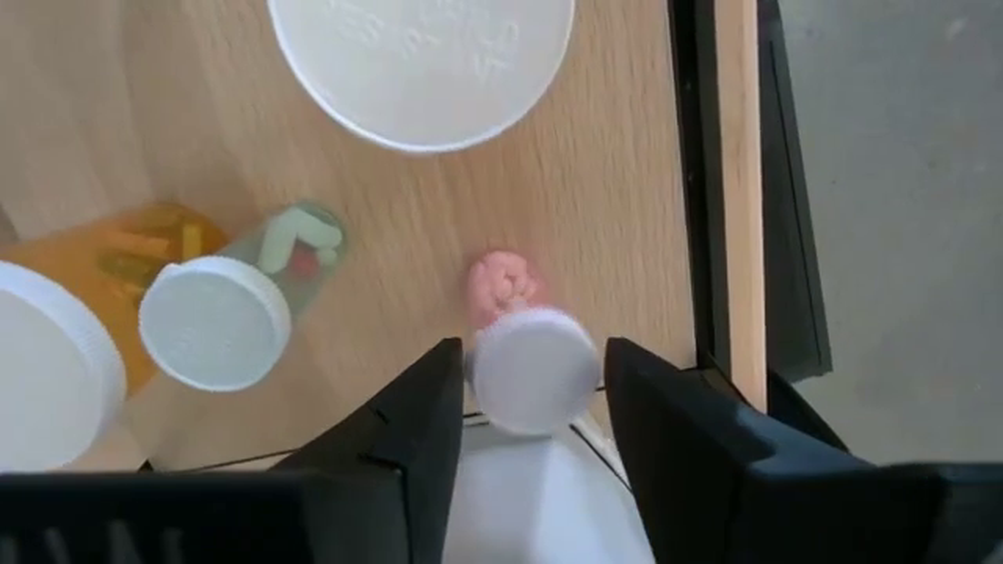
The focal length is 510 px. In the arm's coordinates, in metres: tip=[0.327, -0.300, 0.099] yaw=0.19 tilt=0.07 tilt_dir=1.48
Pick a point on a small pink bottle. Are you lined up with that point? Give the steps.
Small pink bottle: at (525, 353)
Where the gripper would land: (548, 369)
Offset right in the image ≈ -0.005 m
Offset up in the image ≈ 0.006 m
Image right, in the arm's axes = (cos(yaw), sin(yaw)) = (cos(0.19), sin(0.19)) = (0.982, 0.189)
Image up, in the arm's axes = (-sin(yaw), cos(yaw)) = (-0.189, 0.982)
Move = offset right × image right + offset up × image up = -0.005 × (0.982, 0.189) + 0.006 × (-0.189, 0.982) = (-0.006, 0.005) m
New position = tip + move = (0.327, -0.300) + (-0.006, 0.005) = (0.321, -0.295) m
Length of the move = √((-0.006)² + 0.005²) = 0.008 m
Lined up (within 0.02 m)? 0.008 < 0.02, so yes
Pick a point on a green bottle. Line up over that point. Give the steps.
Green bottle: at (235, 306)
Where the gripper would land: (548, 369)
Offset right in the image ≈ -0.063 m
Offset up in the image ≈ 0.015 m
Image right, in the arm's axes = (cos(yaw), sin(yaw)) = (cos(0.19), sin(0.19)) = (0.982, 0.189)
Image up, in the arm's axes = (-sin(yaw), cos(yaw)) = (-0.189, 0.982)
Move = offset right × image right + offset up × image up = -0.063 × (0.982, 0.189) + 0.015 × (-0.189, 0.982) = (-0.065, 0.003) m
New position = tip + move = (0.327, -0.300) + (-0.065, 0.003) = (0.262, -0.297) m
Length of the move = √((-0.065)² + 0.003²) = 0.065 m
Already lined up (within 0.02 m)? 0.065 ≥ 0.02, so no
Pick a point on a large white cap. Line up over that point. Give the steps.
Large white cap: at (419, 63)
Where the gripper would land: (548, 369)
Offset right in the image ≈ -0.023 m
Offset up in the image ≈ 0.059 m
Image right, in the arm's axes = (cos(yaw), sin(yaw)) = (cos(0.19), sin(0.19)) = (0.982, 0.189)
Image up, in the arm's axes = (-sin(yaw), cos(yaw)) = (-0.189, 0.982)
Move = offset right × image right + offset up × image up = -0.023 × (0.982, 0.189) + 0.059 × (-0.189, 0.982) = (-0.034, 0.054) m
New position = tip + move = (0.327, -0.300) + (-0.034, 0.054) = (0.293, -0.246) m
Length of the move = √((-0.034)² + 0.054²) = 0.064 m
Already lined up (within 0.02 m)? 0.064 ≥ 0.02, so no
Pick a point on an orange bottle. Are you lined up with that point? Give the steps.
Orange bottle: at (71, 339)
Where the gripper would land: (548, 369)
Offset right in the image ≈ -0.092 m
Offset up in the image ≈ 0.011 m
Image right, in the arm's axes = (cos(yaw), sin(yaw)) = (cos(0.19), sin(0.19)) = (0.982, 0.189)
Image up, in the arm's axes = (-sin(yaw), cos(yaw)) = (-0.189, 0.982)
Move = offset right × image right + offset up × image up = -0.092 × (0.982, 0.189) + 0.011 × (-0.189, 0.982) = (-0.092, -0.007) m
New position = tip + move = (0.327, -0.300) + (-0.092, -0.007) = (0.235, -0.307) m
Length of the move = √((-0.092)² + (-0.007)²) = 0.092 m
Lined up (within 0.02 m)? 0.092 ≥ 0.02, so no
